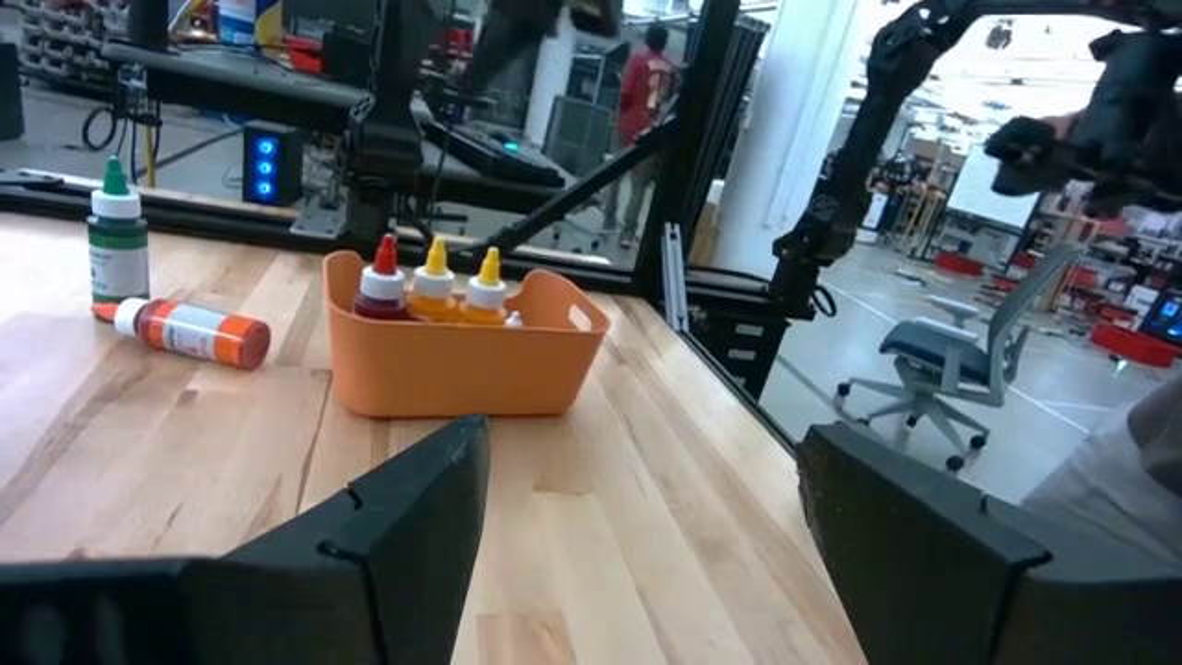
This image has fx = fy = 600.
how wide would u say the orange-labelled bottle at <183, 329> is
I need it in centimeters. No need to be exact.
Roughly 4 cm
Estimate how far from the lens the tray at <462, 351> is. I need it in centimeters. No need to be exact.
Roughly 42 cm
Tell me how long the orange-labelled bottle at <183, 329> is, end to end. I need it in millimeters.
Roughly 142 mm
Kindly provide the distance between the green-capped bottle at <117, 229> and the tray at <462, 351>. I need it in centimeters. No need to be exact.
Roughly 28 cm
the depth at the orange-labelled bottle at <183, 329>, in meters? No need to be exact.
Roughly 0.43 m
